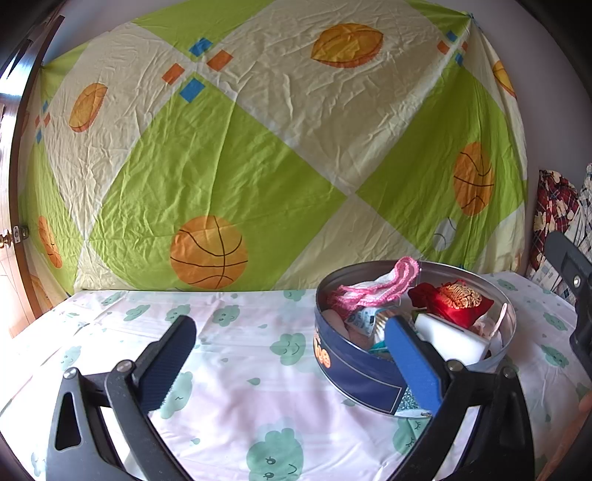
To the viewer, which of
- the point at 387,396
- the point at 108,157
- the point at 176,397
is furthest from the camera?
the point at 108,157

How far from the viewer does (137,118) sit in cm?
29.3

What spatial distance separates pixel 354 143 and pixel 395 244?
204mm

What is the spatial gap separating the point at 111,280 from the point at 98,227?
133mm

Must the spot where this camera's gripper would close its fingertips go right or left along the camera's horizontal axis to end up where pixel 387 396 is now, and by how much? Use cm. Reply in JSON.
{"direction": "right", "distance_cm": 8.2}

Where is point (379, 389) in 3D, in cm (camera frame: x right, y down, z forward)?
(7.5, 11.3, 15.3)

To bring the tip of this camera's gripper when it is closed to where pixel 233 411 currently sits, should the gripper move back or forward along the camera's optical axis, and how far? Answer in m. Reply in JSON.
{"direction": "forward", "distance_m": 0.041}

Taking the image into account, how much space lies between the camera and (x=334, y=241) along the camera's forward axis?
39.9cm

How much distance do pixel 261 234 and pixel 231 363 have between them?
21.1cm

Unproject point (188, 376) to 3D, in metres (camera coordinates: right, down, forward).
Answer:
(-0.116, 0.142, 0.214)

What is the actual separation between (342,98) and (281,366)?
400 mm

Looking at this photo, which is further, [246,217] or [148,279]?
[148,279]

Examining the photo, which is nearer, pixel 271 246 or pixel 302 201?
pixel 302 201

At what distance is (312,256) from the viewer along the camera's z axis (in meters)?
0.409

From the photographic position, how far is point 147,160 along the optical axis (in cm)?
31.8

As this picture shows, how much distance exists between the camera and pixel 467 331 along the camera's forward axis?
157mm

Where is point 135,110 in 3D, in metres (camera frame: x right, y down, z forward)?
(-0.290, -0.268, 0.288)

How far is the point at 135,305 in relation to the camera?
38.0cm

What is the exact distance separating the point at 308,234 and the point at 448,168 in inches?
12.60

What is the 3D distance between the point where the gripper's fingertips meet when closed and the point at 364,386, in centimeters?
10.8

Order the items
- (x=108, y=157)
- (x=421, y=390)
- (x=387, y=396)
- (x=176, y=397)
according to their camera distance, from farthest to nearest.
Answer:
(x=108, y=157) → (x=176, y=397) → (x=387, y=396) → (x=421, y=390)

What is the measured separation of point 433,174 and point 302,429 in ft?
1.492

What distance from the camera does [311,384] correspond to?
0.207m

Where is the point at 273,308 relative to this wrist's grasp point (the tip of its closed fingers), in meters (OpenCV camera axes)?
(-0.027, 0.058, 0.239)

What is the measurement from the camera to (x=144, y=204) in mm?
342

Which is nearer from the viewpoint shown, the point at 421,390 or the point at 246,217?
the point at 421,390

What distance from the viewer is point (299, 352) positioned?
0.848 ft
